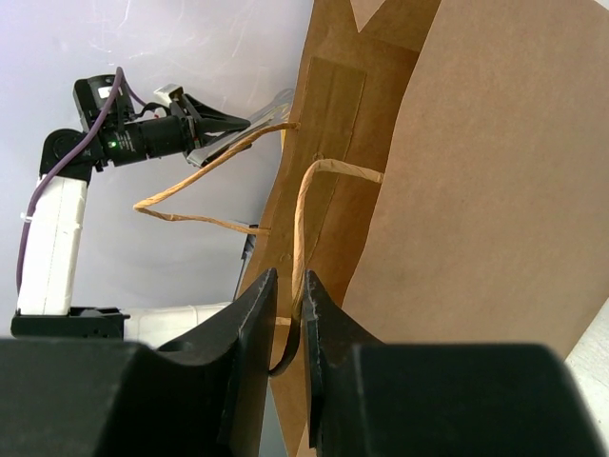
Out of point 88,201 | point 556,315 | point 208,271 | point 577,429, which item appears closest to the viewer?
point 577,429

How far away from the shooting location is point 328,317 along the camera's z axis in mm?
94

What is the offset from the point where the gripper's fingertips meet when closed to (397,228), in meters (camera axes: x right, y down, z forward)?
(0.048, -0.019, 0.017)

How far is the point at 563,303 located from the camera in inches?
11.49

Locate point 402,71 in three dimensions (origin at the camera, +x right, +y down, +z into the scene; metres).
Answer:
(0.060, -0.099, 0.227)

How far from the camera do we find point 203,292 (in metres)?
0.955

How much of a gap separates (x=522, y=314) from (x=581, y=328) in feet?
0.462

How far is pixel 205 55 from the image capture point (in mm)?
676

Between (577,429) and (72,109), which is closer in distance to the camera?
(577,429)

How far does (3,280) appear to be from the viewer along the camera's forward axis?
27.48 inches

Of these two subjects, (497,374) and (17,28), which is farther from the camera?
(17,28)

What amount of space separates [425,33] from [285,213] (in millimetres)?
128

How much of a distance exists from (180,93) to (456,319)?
566 mm

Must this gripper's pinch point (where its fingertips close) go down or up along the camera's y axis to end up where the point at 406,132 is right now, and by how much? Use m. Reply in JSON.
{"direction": "up", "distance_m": 0.057}

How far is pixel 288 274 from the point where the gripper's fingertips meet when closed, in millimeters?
125

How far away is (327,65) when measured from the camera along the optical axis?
0.671ft

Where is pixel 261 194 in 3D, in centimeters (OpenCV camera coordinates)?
(-10.4, -9.4, 89.2)

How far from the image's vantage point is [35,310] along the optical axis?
0.454 m

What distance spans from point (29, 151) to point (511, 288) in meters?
0.724

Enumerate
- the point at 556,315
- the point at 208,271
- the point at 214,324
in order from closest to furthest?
the point at 214,324 < the point at 556,315 < the point at 208,271

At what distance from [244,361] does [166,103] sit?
600 mm

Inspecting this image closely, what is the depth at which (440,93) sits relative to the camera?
0.145m

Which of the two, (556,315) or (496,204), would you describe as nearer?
(496,204)

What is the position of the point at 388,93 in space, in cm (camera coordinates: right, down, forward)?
(5.2, -8.7, 23.0)

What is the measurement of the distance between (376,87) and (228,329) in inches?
7.38

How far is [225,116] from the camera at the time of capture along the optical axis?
569 millimetres

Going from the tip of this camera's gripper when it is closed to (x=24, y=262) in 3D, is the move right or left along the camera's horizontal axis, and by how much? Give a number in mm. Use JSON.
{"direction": "left", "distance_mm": 335}
